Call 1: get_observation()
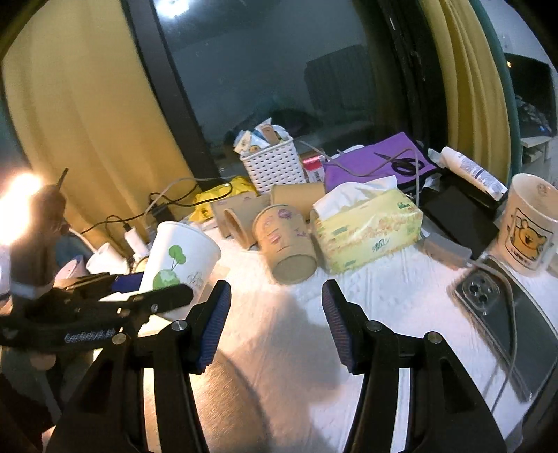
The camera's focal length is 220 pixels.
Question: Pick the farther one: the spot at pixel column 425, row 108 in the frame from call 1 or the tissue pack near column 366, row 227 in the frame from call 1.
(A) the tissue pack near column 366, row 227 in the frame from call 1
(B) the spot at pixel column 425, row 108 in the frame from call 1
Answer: B

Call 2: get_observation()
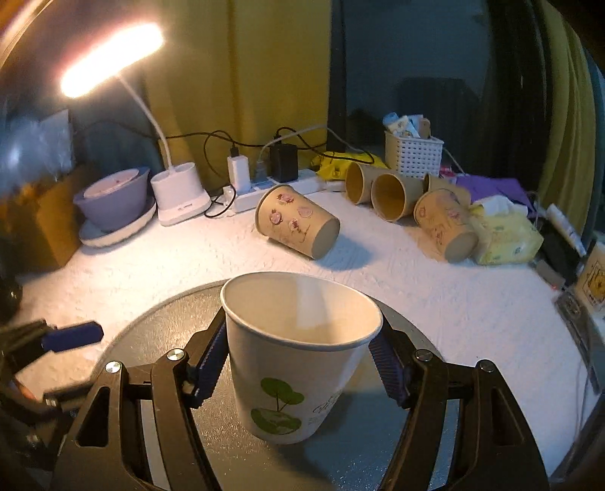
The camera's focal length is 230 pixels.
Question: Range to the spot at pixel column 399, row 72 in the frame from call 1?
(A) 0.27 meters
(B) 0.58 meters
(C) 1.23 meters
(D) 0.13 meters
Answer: B

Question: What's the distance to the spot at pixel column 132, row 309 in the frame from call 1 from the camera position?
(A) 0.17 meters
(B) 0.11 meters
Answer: B

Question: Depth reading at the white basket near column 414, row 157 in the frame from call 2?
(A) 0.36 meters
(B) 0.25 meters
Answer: A

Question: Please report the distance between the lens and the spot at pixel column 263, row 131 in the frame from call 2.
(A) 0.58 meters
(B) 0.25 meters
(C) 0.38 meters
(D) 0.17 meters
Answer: C

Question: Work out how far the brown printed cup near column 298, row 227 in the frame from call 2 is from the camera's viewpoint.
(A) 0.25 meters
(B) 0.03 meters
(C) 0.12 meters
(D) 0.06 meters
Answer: A

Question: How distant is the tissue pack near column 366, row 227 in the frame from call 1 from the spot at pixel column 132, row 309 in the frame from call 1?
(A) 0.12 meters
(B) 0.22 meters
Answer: B

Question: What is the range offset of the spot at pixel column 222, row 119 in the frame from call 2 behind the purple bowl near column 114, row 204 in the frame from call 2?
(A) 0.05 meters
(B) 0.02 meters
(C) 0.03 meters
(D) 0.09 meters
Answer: D

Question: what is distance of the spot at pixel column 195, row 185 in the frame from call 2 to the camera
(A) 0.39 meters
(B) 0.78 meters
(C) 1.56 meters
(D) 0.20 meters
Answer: A

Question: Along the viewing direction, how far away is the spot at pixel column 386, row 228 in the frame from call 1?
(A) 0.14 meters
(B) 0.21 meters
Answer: B

